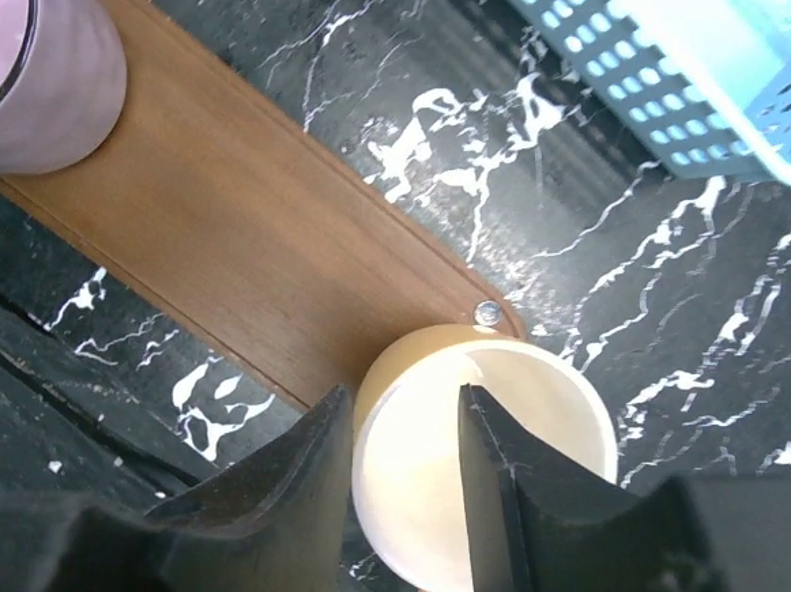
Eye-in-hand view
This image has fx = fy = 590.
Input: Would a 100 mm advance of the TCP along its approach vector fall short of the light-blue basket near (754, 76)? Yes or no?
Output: yes
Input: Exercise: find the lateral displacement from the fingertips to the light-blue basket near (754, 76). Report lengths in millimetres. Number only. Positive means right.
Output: 179
